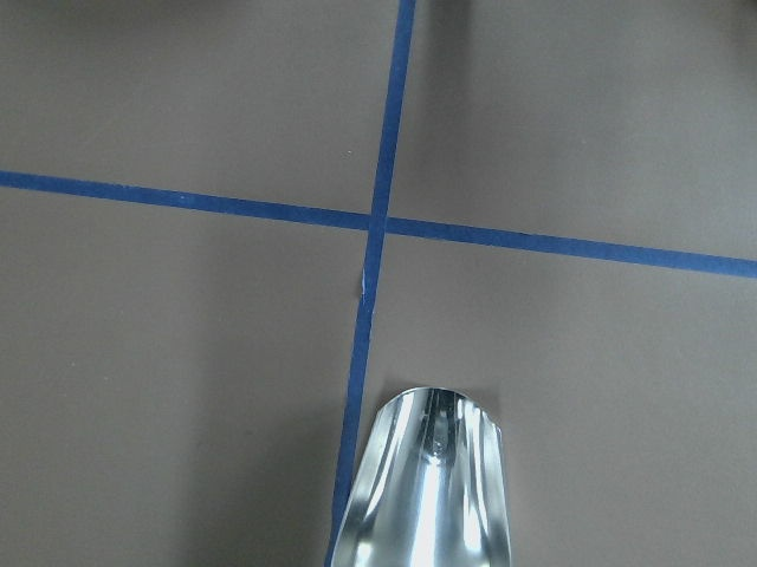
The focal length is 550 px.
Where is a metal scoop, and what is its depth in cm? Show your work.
Position in the image: (427, 484)
Opposite edges: (355, 477), (503, 477)
Span in the image = 503 - 355 = 148 px
Physical span: about 8.5 cm
Distance = focal length * physical span / span in the image = 550 * 8.5 / 148 = 31.6 cm
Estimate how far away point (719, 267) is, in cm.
31.8
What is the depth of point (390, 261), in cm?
33.2
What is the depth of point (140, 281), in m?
0.34
